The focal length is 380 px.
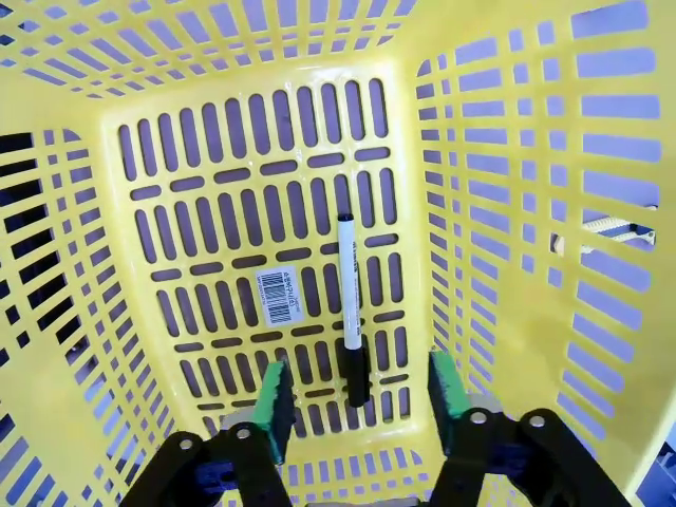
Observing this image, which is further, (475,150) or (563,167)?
(475,150)

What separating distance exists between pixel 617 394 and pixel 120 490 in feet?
0.79

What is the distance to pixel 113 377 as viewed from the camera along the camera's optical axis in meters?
0.19

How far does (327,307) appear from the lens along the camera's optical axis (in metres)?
0.24

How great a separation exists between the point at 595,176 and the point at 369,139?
0.613 ft

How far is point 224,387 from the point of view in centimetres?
25.6

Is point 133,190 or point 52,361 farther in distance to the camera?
point 133,190

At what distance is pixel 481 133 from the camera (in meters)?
0.15

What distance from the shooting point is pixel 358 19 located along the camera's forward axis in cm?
14.0

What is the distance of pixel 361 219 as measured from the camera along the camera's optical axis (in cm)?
22.8

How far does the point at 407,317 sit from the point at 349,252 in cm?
6.6

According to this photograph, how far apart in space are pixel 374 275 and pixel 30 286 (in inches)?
7.70

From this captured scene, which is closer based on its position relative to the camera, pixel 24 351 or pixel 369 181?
pixel 24 351

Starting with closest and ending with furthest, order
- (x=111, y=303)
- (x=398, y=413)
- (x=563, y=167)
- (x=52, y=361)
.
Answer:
(x=563, y=167), (x=52, y=361), (x=111, y=303), (x=398, y=413)

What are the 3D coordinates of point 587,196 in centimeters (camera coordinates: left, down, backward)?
(-7.7, -1.9, -9.9)

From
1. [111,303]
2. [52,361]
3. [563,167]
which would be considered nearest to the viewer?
[563,167]

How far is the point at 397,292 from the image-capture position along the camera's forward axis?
0.25 meters

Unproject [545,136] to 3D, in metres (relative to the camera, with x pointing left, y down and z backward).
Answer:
(-0.071, -0.041, -0.112)

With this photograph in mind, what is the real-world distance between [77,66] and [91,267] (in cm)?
11.0

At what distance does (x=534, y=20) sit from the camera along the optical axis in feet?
0.31

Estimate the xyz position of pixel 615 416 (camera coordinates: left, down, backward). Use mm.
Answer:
(-93, 53, -95)

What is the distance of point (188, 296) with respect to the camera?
9.11 inches

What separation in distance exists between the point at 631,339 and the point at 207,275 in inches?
8.64
